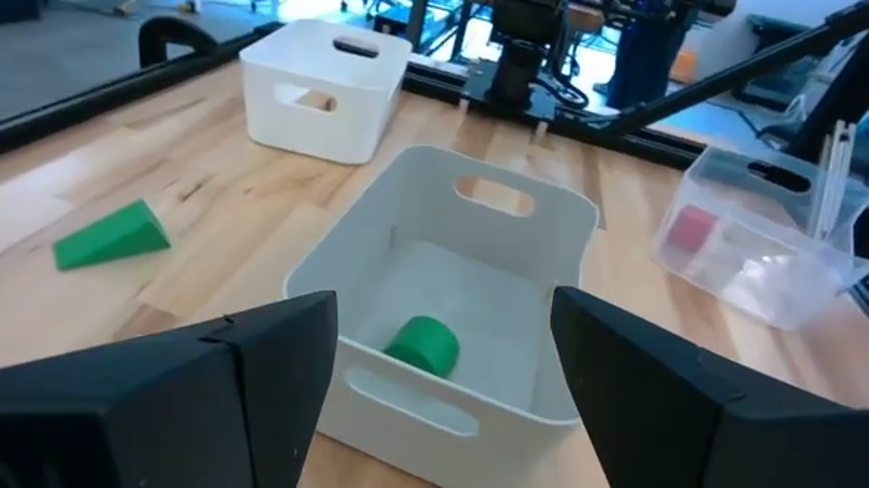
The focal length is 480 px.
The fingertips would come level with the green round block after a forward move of 14 centimeters.
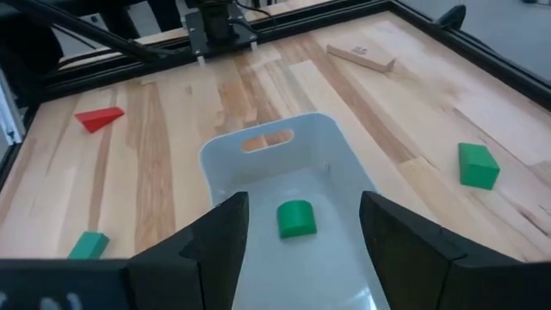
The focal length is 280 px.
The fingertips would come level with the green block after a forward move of 14 centimeters.
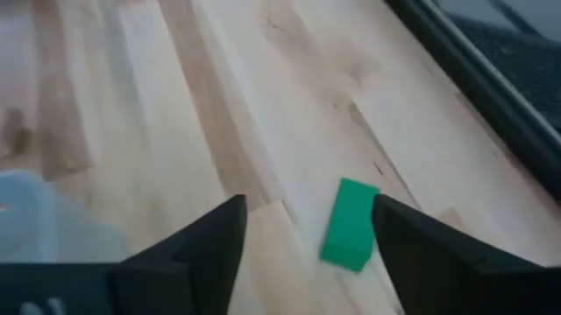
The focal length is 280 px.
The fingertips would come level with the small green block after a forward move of 7 centimeters.
